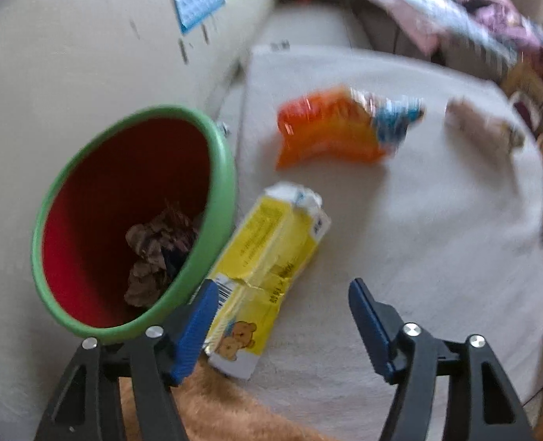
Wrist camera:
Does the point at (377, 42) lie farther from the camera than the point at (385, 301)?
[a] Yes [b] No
a

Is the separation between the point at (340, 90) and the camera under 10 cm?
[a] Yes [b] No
b

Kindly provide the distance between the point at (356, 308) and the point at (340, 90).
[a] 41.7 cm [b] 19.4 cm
b

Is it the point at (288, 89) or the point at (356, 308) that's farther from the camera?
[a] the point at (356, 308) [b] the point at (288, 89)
b

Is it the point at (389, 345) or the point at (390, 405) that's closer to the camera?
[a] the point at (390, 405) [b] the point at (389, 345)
b

